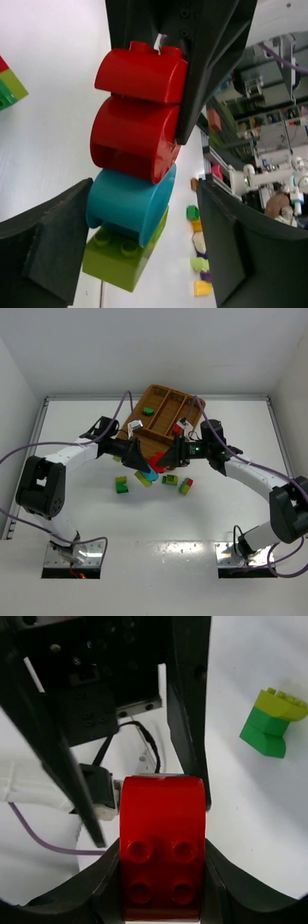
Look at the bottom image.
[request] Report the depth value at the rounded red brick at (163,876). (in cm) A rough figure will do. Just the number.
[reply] 11
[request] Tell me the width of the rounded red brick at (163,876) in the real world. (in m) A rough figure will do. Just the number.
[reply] 0.03
